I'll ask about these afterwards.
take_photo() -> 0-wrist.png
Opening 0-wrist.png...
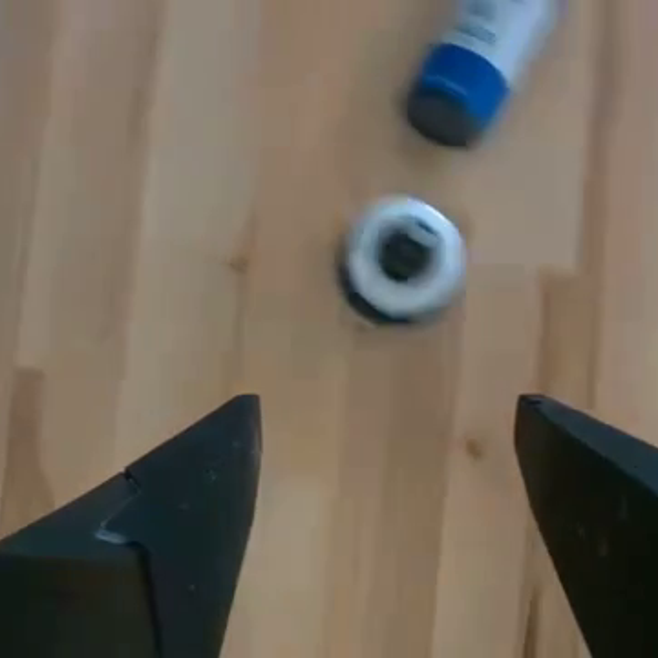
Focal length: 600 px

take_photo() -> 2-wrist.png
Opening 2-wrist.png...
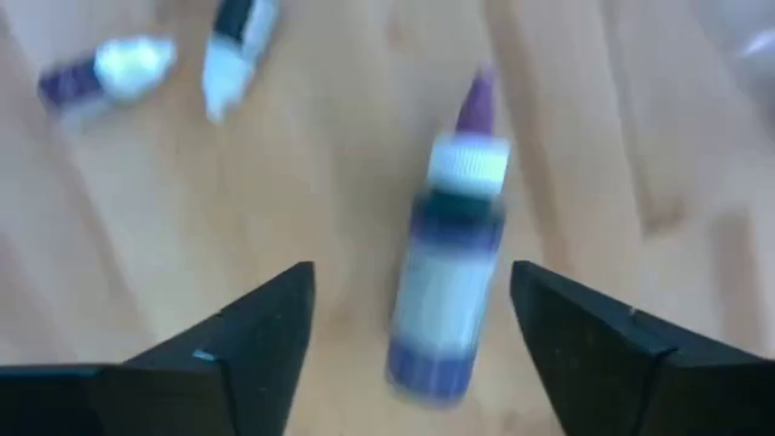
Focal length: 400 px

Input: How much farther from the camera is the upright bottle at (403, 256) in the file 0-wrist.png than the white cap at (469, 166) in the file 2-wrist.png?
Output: 9.4 cm.
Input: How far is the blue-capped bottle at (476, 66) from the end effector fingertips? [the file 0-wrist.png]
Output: 16.0 cm.
